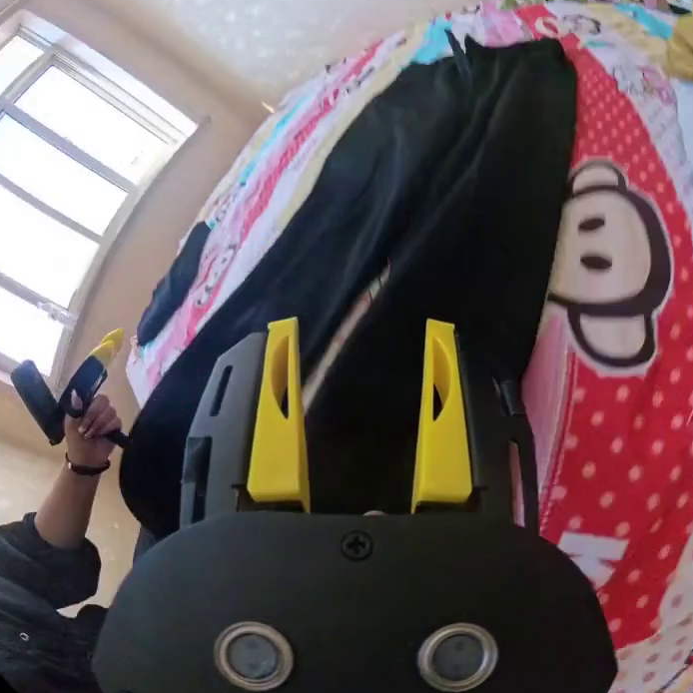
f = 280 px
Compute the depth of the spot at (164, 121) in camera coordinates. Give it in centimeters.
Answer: Somewhere near 118.2 centimeters.
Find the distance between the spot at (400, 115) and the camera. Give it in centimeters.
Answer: Close to 32.9 centimeters.
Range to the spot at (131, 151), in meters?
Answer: It's about 1.145 meters away.
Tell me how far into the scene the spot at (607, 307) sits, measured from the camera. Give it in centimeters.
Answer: 12.1 centimeters from the camera.
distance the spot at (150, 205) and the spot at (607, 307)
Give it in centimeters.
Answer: It comes to 174.8 centimeters.
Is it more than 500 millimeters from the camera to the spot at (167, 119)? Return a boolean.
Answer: True
